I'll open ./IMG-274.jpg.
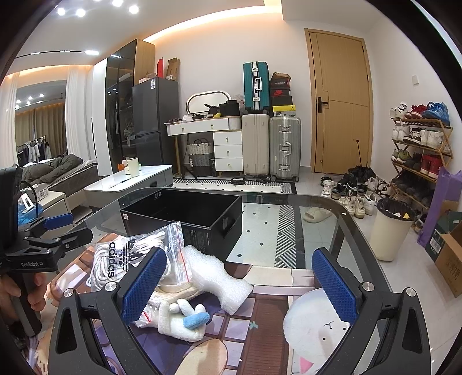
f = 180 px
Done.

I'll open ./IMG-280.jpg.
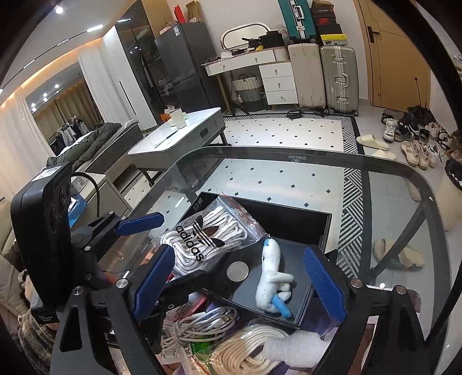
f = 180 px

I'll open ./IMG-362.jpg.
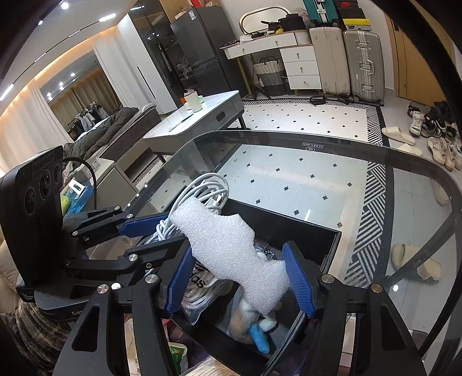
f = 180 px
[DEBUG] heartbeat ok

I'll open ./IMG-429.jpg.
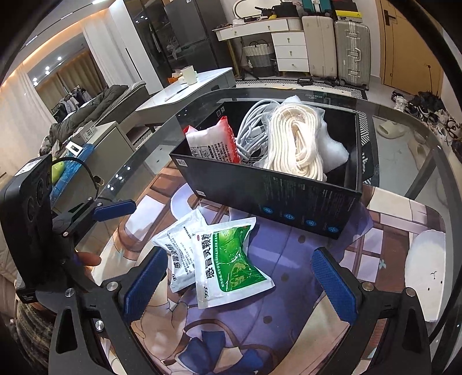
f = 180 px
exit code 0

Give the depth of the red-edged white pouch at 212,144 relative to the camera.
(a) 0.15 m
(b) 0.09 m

a

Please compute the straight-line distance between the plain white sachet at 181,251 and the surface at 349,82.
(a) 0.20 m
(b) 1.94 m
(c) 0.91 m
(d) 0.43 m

b

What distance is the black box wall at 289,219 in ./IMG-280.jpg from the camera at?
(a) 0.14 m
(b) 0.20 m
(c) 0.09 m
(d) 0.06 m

b

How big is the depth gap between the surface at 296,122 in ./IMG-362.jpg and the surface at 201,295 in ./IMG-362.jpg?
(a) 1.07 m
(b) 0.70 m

a

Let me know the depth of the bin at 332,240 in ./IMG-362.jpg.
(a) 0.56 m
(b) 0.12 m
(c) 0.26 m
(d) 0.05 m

b

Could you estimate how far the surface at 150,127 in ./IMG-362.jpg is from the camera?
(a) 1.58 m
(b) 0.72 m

a

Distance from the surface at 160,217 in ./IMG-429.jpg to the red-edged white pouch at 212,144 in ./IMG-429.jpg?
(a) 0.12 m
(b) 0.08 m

a

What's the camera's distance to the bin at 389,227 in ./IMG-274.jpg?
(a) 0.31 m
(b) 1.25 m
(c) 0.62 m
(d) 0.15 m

c

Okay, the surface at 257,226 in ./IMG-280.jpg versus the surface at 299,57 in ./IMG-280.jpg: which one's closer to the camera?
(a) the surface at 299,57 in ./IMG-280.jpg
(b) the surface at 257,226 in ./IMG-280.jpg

b

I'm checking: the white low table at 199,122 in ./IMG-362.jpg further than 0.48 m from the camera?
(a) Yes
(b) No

a

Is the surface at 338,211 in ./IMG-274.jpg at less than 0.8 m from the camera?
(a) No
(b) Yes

b

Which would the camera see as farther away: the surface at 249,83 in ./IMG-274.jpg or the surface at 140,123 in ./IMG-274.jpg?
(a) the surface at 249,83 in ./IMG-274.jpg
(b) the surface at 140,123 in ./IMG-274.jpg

b

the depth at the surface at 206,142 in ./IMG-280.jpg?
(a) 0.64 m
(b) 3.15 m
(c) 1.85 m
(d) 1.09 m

d

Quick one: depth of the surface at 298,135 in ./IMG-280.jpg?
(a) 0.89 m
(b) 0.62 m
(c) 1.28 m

c

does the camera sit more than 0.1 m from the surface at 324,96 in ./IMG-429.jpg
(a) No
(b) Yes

b

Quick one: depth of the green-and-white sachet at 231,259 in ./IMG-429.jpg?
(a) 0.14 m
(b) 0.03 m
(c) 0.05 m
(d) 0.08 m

a

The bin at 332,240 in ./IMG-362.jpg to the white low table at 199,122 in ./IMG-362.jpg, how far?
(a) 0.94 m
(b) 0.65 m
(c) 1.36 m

a

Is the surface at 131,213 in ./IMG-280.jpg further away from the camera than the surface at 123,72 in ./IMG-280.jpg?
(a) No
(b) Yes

a

